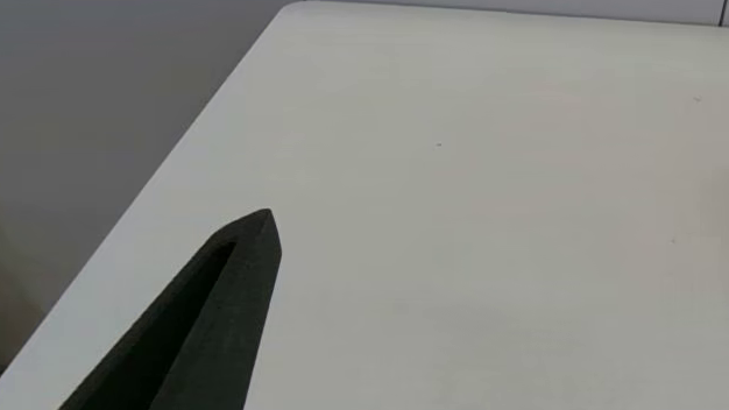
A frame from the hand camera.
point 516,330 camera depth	381 mm
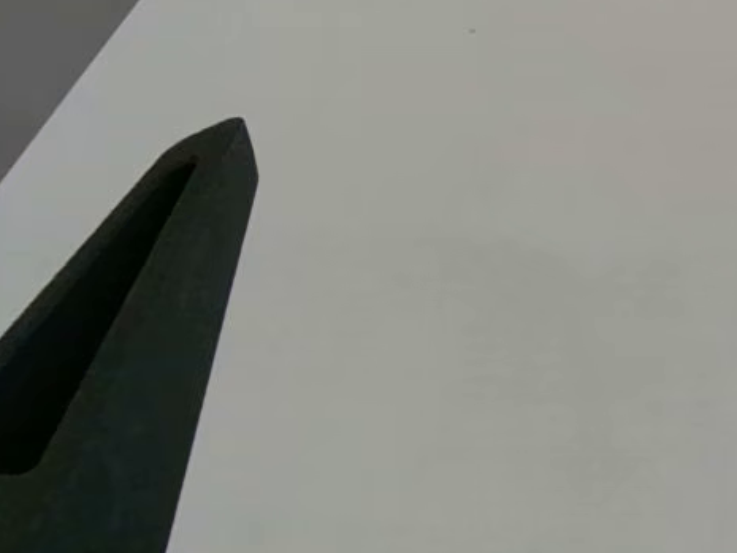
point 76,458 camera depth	82 mm
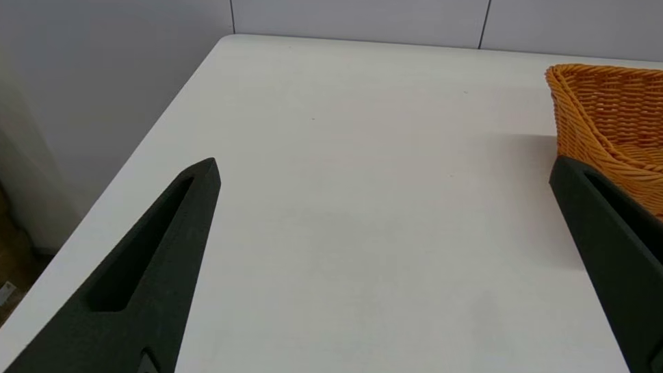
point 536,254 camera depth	373 mm
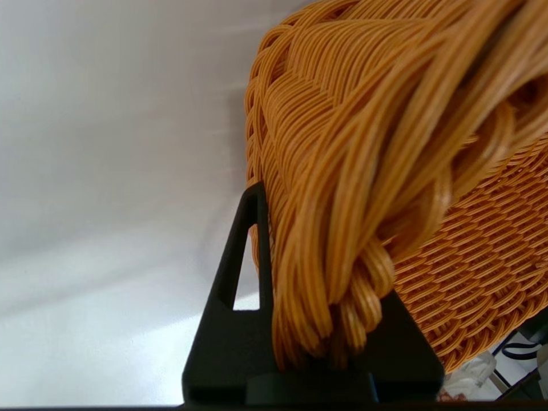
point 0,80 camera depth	118 mm
